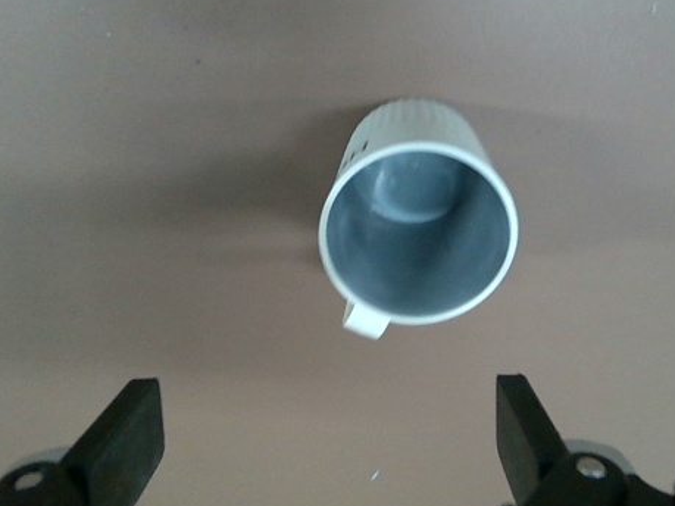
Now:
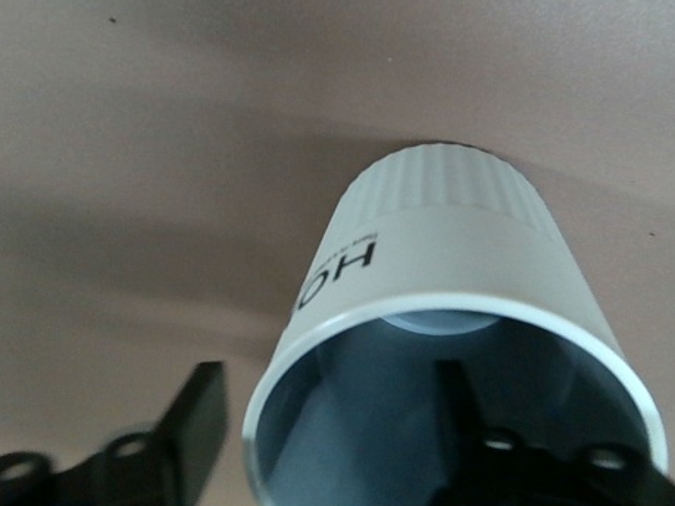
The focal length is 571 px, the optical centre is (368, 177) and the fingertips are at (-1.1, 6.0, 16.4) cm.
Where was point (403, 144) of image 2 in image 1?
[381, 103]
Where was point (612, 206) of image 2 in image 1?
[510, 120]
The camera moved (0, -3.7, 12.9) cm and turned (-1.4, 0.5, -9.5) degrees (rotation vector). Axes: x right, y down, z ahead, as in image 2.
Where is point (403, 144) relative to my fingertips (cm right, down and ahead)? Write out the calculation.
Match in image 1: (381, 103)
Lens distortion: small
With the camera's turn undone = (381, 103) rotated by (1.4, -0.5, 9.5) degrees = (389, 92)
Parallax in y = 92 - 144 = -52 px
Pixels from centre = 92 - 177 = -85 px
Depth = (focal length * move down - pixels from centre * move ahead) / parallax = (571 * (-3.7) - (-85) * 12.9) / (-52) = (-2112.7 - (-1096.5)) / (-52) = -1016.2 / (-52) = 19.5 cm
Right of the camera = (x - centre x) * depth / focal length = (403 - 368) * 19.5 / 571 = 1.2 cm
Down from the camera = (y - centre y) * depth / focal length = (144 - 177) * 19.5 / 571 = -1.1 cm
From the fingertips = (right, down, depth) - fingertips = (1.2, -1.1, 19.5) - (-1.1, 6.0, 16.4) = (2.3, -7.1, 3.1) cm
Between the fingers? no
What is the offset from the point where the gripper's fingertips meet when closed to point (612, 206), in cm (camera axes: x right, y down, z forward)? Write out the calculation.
Match in image 1: (510, 120)
Lens distortion: small
With the camera's turn undone = (510, 120) rotated by (1.4, -0.5, 9.5) degrees = (514, 130)
Parallax in x = 514 - 612 = -98 px
Pixels from centre = 514 - 368 = 146 px
Depth = (focal length * move right - pixels from centre * move ahead) / parallax = (571 * 0 - 146 * 12.9) / (-98) = (0 - 1883.4) / (-98) = -1883.4 / (-98) = 19.2 cm
Right of the camera = (x - centre x) * depth / focal length = (612 - 368) * 19.2 / 571 = 8.2 cm
Down from the camera = (y - centre y) * depth / focal length = (206 - 177) * 19.2 / 571 = 1.0 cm
From the fingertips = (right, down, depth) - fingertips = (8.2, 1.0, 19.2) - (-1.1, 6.0, 16.4) = (9.3, -5.0, 2.8) cm
Between the fingers? no
